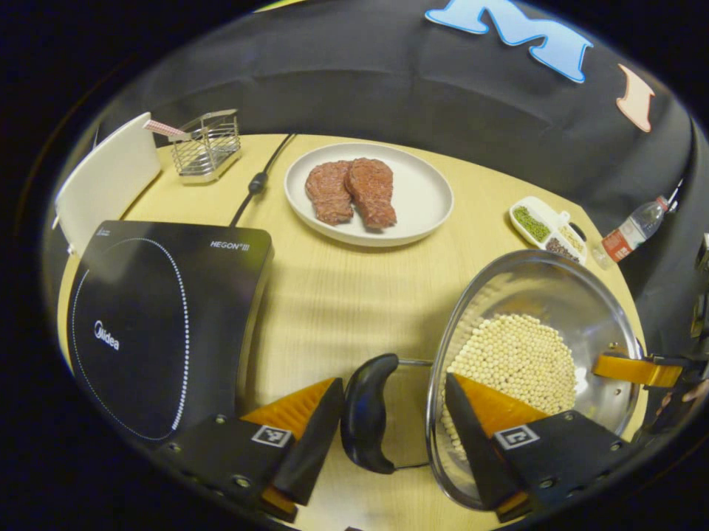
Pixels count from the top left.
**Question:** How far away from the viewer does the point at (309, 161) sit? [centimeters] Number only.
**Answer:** 30.1

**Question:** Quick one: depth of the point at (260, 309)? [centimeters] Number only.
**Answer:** 19.5

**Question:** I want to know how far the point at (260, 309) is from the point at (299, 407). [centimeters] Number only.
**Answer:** 11.5

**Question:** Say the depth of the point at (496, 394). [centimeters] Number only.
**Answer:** 9.5

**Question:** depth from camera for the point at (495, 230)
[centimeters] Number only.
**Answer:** 28.9

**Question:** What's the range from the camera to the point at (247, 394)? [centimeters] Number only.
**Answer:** 14.8

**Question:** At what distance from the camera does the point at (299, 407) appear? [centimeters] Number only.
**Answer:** 10.1

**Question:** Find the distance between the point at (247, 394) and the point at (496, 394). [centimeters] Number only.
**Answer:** 17.7

